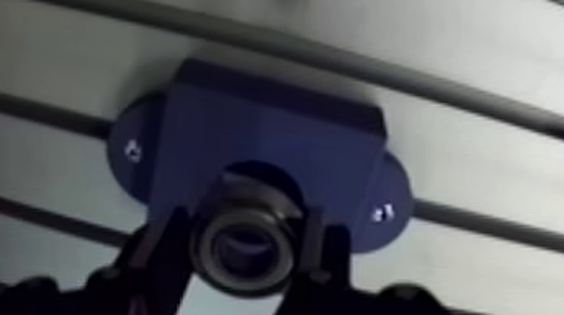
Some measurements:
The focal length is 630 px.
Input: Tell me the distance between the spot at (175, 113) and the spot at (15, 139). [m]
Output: ~0.086m
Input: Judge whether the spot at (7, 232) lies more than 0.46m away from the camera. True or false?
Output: false
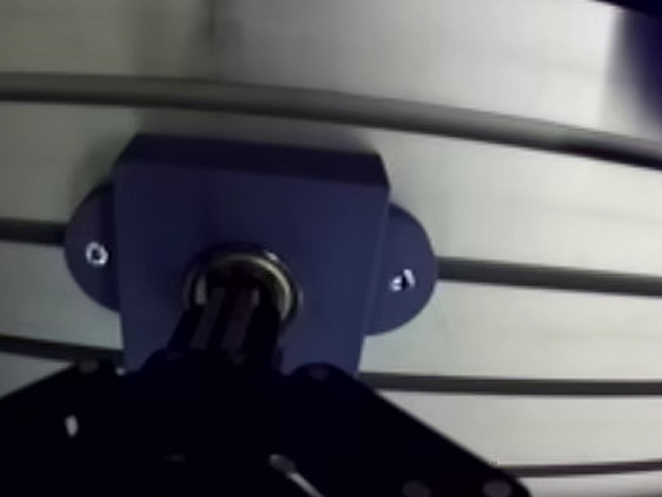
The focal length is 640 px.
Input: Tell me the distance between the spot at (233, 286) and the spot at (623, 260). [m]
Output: ~0.135m
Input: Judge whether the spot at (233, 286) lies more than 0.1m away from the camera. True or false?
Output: true
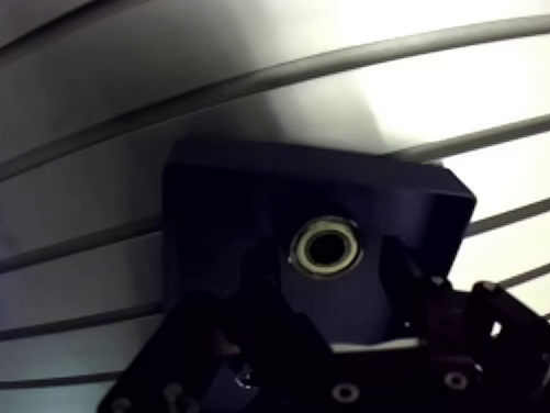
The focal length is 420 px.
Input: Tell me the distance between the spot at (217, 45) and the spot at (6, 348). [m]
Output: ~0.240m
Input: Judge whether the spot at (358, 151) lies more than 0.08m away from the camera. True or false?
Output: true
